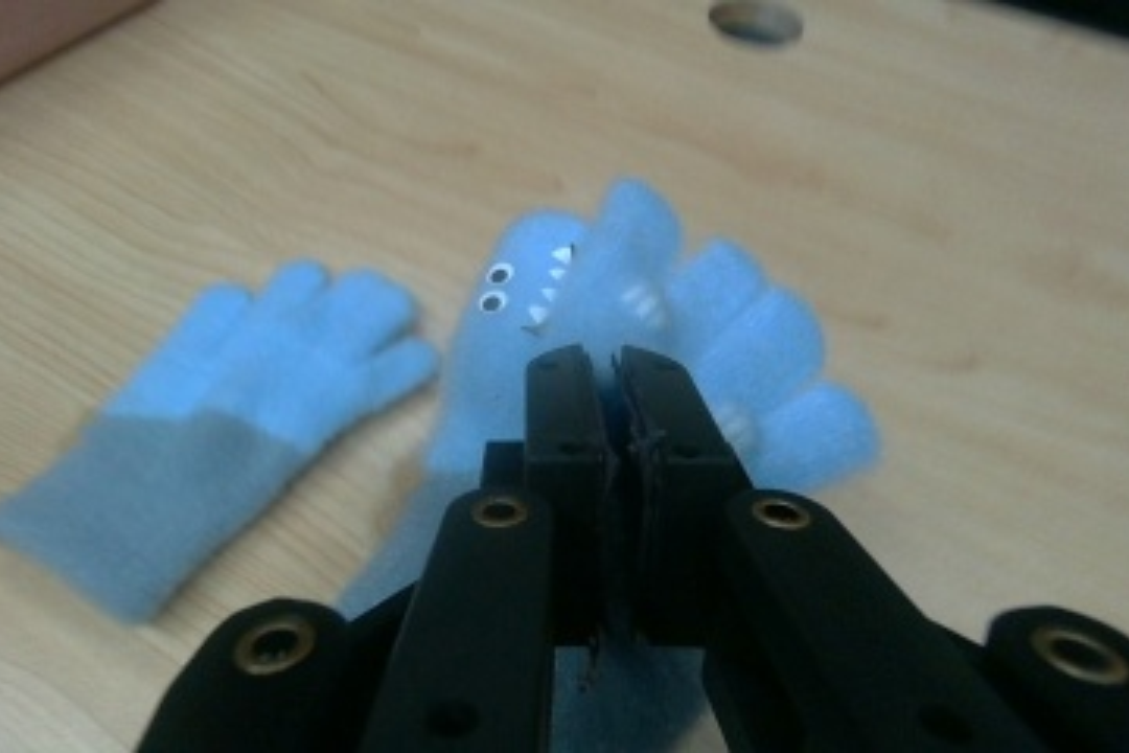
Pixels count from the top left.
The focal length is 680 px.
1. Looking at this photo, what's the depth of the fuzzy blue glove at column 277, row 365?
I'd say 21.5 cm.
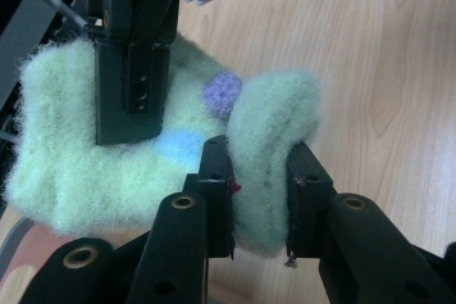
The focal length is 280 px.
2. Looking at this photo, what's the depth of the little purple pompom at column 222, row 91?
I'd say 9.0 cm.
